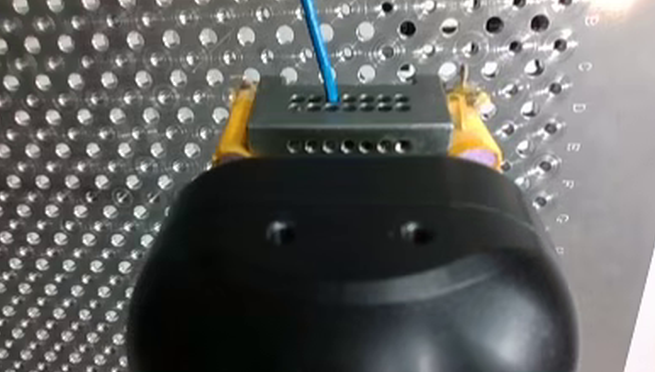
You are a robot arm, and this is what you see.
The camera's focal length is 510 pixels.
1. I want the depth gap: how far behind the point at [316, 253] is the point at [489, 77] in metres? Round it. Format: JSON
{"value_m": 0.18}
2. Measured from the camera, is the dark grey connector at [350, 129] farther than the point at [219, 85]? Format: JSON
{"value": false}
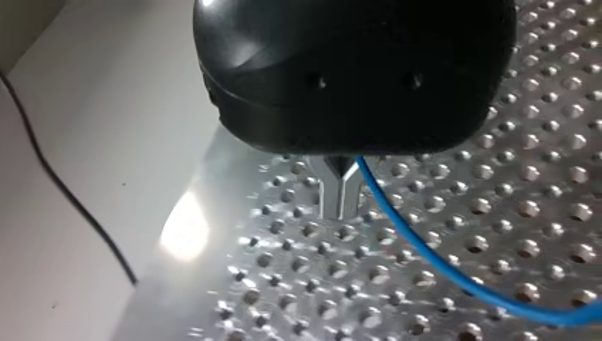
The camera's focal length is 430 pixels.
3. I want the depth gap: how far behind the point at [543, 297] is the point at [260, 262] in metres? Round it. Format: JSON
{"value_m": 0.05}
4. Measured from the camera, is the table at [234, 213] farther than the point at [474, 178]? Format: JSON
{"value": true}
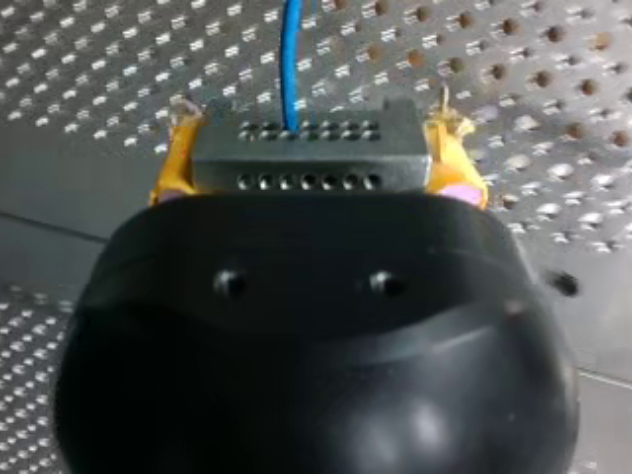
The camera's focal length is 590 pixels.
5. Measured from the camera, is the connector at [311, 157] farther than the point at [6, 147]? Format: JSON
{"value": false}
